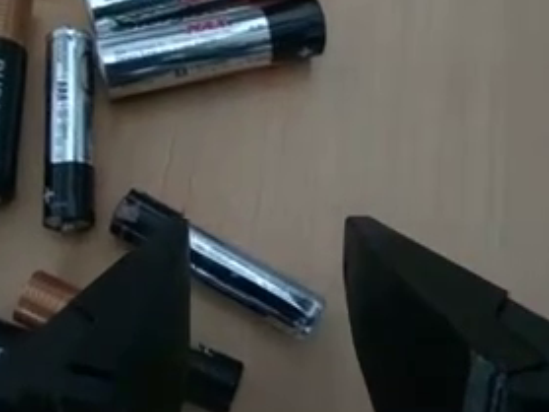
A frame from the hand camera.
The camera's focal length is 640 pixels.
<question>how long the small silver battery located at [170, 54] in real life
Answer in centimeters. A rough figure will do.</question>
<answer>5 centimeters</answer>
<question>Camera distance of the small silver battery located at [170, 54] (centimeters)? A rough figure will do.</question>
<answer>13 centimeters</answer>
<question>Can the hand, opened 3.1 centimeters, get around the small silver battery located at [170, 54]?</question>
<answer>Yes</answer>
